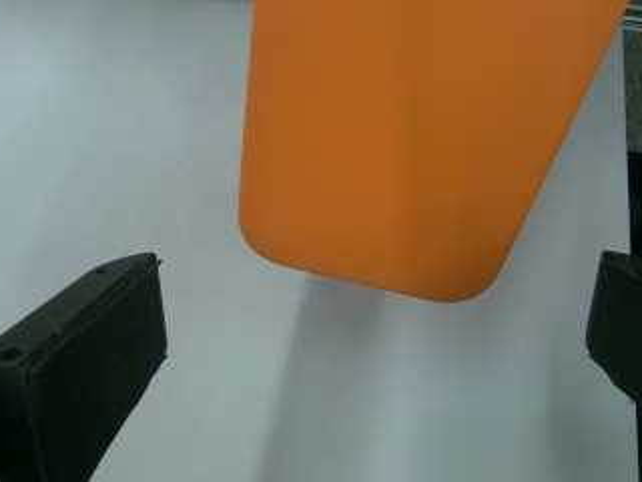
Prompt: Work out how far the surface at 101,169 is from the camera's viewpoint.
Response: 20.5 cm.

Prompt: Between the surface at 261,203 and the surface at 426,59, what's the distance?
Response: It's about 5.2 cm.

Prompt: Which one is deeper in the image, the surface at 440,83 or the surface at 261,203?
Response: The surface at 261,203.

